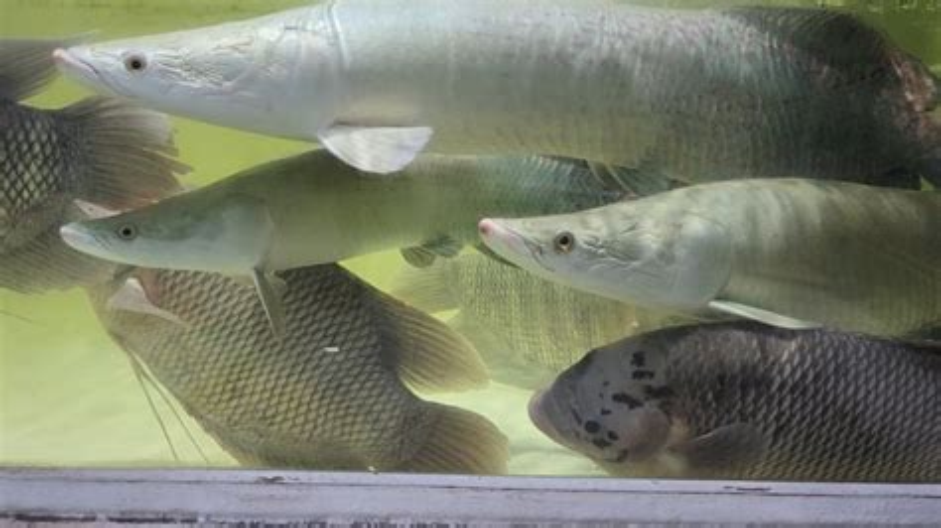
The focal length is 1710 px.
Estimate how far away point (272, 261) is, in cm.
188.2
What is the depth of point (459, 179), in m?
1.96
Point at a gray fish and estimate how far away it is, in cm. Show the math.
Pixel: (336, 215)
Edges: (70, 243), (622, 183)
Span in pixels = √((622 − 70)² + (243 − 183)²) = 555 px
Real span ≈ 62.0 cm
Distance = focal length × real span ÷ span in pixels = 1710 × 62.0 ÷ 555 = 191.0 cm
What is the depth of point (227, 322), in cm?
197.1
